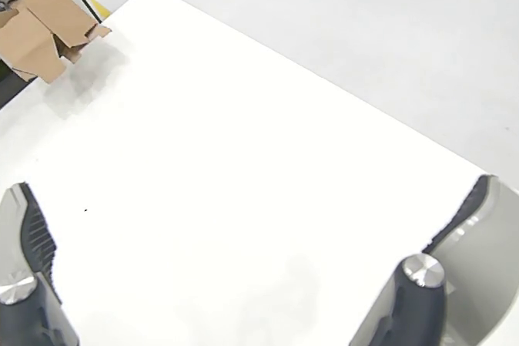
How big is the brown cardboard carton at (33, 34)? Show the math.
Actual size ≈ 14.5 cm
Edge pixels: (4, 60), (72, 1)
Apparent size = √((72 - 4)² + (60 - 1)²) = 90 px
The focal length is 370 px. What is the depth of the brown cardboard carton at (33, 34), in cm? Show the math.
Distance = focal length × actual size / apparent size = 370 × 14.5 / 90 = 59.6 cm
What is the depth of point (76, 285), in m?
0.389
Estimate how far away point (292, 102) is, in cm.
40.7
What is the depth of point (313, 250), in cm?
30.7
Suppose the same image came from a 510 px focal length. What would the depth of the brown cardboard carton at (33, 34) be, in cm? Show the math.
Distance = focal length × actual size / apparent size = 510 × 14.5 / 90 = 82.2 cm
